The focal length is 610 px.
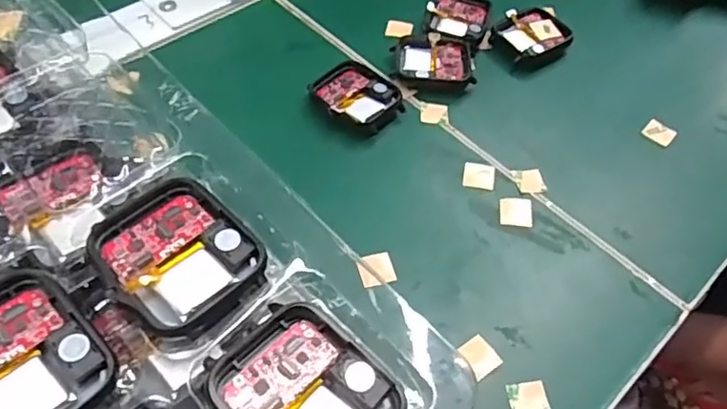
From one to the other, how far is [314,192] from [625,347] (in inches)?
6.14

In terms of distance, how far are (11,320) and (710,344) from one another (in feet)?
2.420

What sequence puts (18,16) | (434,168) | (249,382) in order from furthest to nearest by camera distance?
(434,168) > (18,16) > (249,382)

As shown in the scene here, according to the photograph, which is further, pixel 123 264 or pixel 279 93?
pixel 279 93

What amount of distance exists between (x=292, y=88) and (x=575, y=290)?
0.182m

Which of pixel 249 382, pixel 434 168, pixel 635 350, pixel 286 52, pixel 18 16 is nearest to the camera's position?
pixel 249 382

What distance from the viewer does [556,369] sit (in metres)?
0.250

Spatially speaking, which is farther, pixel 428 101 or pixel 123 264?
pixel 428 101

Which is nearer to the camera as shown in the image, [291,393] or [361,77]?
[291,393]

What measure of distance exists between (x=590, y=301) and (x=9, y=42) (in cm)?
25.4

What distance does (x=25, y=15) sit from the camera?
22.8 cm

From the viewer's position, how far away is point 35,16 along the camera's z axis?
0.229 metres

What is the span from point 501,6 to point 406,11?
0.060 m

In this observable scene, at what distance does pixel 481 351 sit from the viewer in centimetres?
25.3

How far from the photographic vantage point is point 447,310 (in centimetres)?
26.9

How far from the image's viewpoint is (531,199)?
299mm

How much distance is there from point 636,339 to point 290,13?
0.886 feet

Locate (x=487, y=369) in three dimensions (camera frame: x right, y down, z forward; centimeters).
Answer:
(5.0, 6.7, 24.8)

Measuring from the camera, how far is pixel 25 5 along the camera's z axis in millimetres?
230

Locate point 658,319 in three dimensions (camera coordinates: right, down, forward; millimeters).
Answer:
(129, 50, 264)

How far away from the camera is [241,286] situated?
17.3 cm

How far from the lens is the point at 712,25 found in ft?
1.287

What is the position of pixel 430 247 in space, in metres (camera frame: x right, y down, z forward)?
(0.031, 0.020, 0.286)
